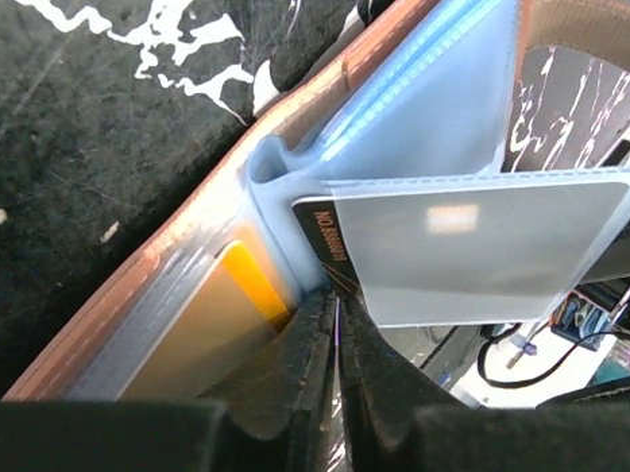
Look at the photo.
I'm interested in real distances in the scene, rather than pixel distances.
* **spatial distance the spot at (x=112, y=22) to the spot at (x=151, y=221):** 32 mm.
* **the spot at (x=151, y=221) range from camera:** 90 mm.
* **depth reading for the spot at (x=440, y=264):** 116 mm.
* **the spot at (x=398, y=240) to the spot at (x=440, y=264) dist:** 15 mm.
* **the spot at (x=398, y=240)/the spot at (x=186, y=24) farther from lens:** The spot at (x=398, y=240).
